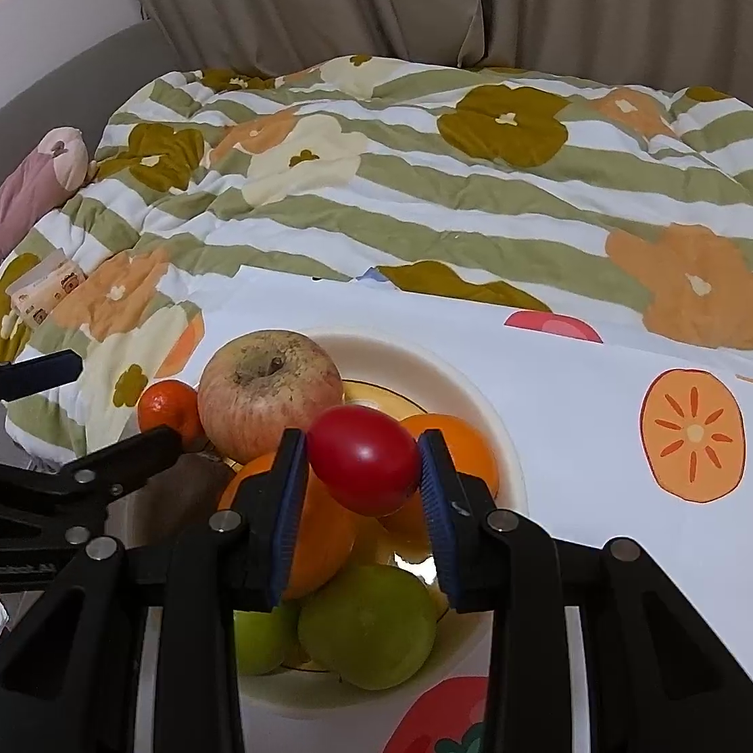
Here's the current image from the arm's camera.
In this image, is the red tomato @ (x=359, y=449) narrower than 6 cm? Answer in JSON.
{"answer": true}
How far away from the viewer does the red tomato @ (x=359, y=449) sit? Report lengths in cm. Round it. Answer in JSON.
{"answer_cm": 11}
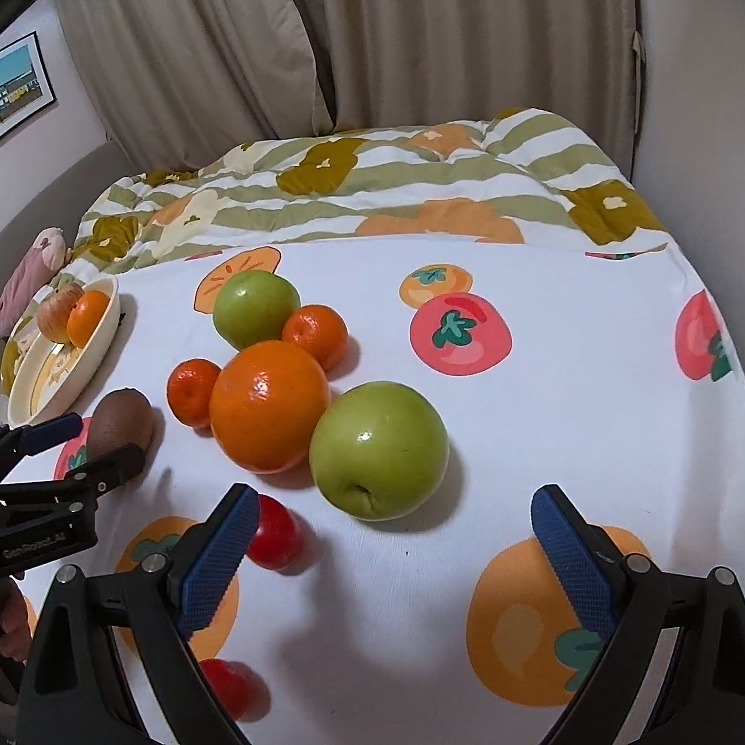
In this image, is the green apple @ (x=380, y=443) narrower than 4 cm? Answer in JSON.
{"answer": false}
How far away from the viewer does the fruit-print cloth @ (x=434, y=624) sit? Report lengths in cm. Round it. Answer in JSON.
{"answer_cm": 12}
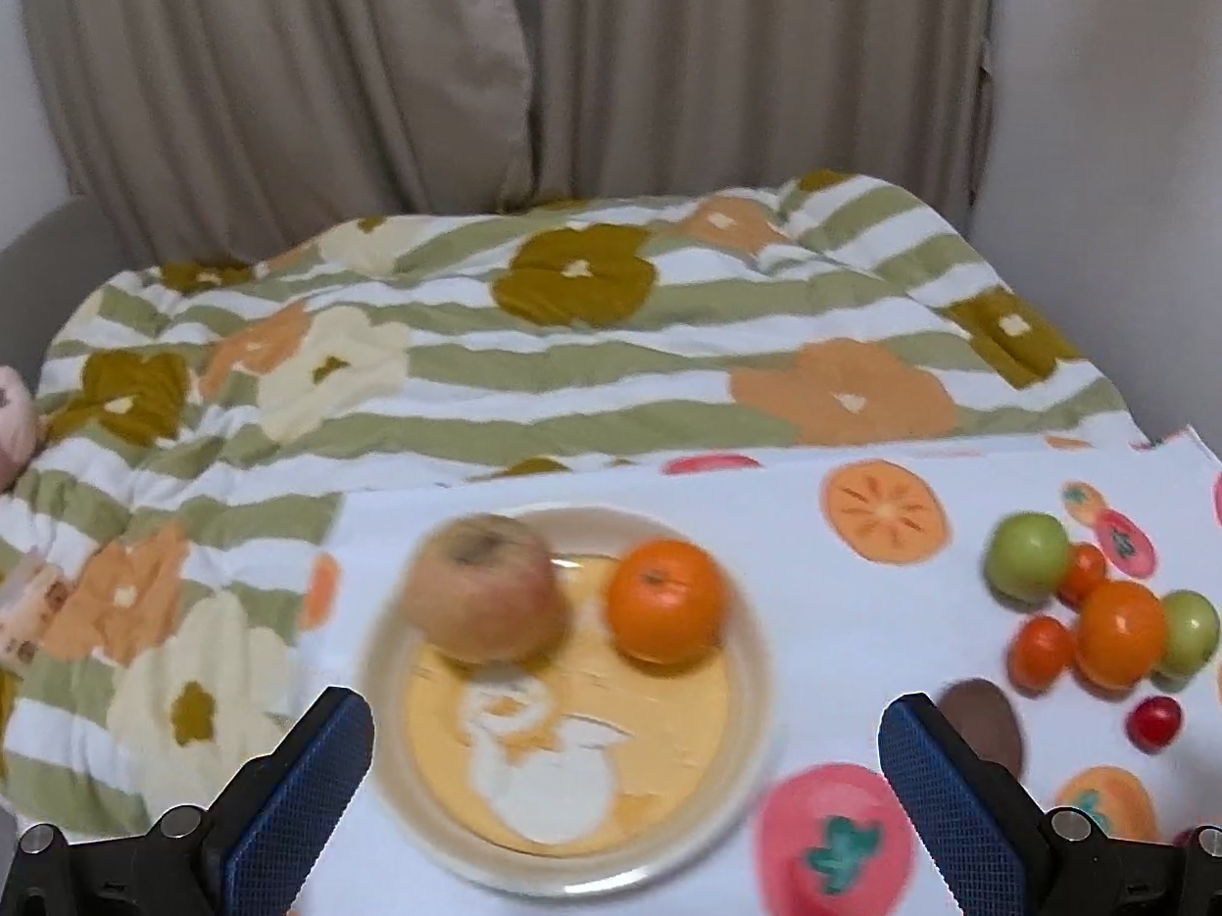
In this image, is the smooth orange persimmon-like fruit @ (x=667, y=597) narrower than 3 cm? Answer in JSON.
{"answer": false}
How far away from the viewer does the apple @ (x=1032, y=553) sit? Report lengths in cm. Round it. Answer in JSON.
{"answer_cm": 28}
